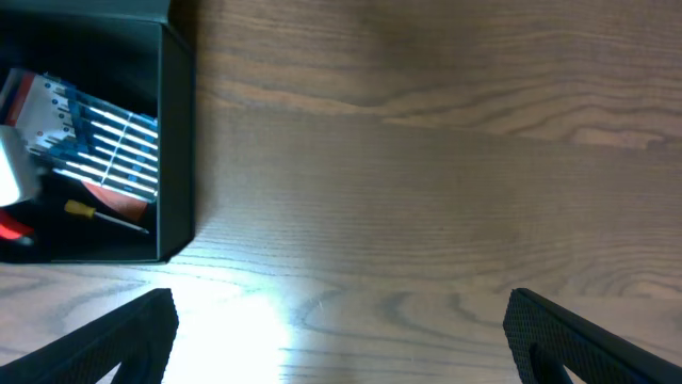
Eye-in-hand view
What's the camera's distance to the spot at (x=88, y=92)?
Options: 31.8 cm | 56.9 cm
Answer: 31.8 cm
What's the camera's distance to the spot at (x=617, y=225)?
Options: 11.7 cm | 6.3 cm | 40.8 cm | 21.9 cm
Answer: 40.8 cm
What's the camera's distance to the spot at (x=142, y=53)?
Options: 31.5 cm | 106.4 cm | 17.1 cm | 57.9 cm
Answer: 31.5 cm
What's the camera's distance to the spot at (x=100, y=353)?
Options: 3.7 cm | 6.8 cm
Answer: 6.8 cm
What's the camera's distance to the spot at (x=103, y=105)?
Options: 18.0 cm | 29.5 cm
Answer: 29.5 cm
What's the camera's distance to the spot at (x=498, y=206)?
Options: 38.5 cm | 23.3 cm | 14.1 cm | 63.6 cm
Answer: 38.5 cm
